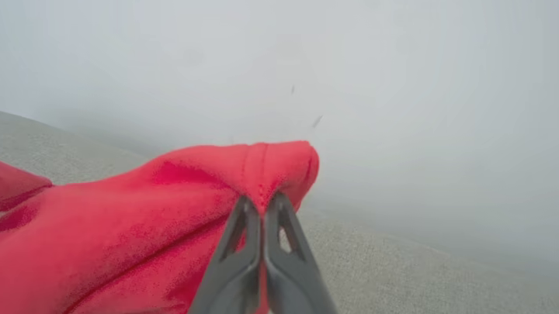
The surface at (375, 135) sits 41.9 centimeters from the camera.
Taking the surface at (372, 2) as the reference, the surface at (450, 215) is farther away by 8.7 centimeters.
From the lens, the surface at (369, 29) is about 36.2 centimeters away.
